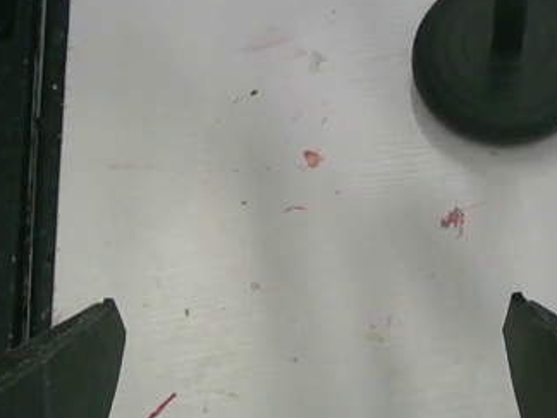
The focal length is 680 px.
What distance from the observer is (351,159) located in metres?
0.404

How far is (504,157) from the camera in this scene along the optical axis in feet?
1.270

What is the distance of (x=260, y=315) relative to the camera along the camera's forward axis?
0.370 metres

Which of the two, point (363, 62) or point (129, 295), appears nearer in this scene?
point (129, 295)

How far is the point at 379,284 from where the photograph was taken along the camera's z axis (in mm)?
366

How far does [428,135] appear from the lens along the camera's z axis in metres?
0.402

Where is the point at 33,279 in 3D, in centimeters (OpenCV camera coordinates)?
(-14.3, 4.2, 40.8)

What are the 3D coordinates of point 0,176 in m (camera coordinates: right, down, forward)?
(-0.174, -0.020, 0.442)

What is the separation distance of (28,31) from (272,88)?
0.188 metres

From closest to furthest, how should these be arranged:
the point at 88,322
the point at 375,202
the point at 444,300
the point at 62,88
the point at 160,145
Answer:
the point at 88,322 → the point at 444,300 → the point at 375,202 → the point at 160,145 → the point at 62,88

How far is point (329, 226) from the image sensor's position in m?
0.387

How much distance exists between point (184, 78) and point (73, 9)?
0.111 meters

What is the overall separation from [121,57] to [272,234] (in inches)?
6.85

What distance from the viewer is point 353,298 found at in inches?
14.38

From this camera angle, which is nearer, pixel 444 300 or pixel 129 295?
pixel 444 300

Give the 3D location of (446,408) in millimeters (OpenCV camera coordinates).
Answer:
(84, 101, 331)

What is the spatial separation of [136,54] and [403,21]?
18.0cm

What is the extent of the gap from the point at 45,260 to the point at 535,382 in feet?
1.124

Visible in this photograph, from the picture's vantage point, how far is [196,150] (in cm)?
42.6

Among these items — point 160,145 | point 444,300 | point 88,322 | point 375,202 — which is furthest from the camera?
point 160,145

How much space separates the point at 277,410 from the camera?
0.346m

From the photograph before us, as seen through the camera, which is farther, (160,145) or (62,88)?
(62,88)

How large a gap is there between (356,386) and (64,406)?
0.243 meters
